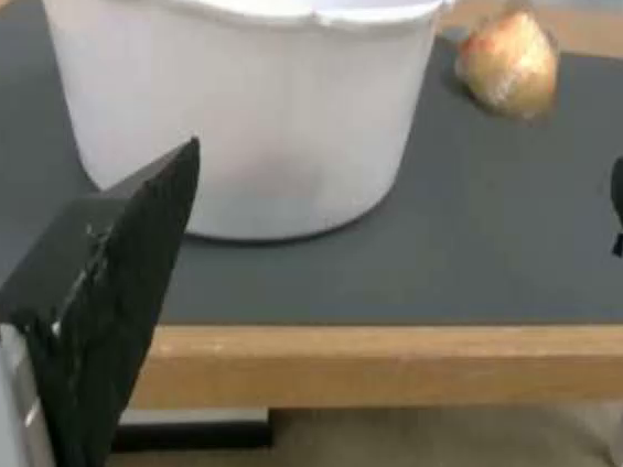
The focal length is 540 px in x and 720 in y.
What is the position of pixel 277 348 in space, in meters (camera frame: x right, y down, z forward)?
(-0.014, 0.037, 0.238)

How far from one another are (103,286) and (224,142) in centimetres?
16.5

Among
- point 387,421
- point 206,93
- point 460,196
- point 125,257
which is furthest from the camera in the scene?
point 387,421

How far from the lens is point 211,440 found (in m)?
1.191

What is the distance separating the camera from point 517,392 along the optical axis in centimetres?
25.9

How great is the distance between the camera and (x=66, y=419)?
0.083 metres

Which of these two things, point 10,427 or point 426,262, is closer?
point 10,427

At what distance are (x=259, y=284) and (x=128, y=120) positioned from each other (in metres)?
0.083

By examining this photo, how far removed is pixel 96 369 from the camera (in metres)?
0.089

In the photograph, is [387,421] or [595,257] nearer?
[595,257]

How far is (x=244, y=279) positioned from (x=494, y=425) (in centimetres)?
118.2

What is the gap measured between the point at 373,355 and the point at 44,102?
0.270 meters

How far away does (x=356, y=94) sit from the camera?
0.257 m

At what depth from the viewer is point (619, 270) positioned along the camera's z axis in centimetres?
29.5

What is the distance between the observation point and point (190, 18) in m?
0.221

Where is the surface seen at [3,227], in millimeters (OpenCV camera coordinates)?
(-149, -3, 274)

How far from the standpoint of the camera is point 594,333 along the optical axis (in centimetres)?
25.8

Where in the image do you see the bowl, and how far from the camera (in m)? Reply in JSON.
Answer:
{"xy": [240, 61], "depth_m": 0.232}
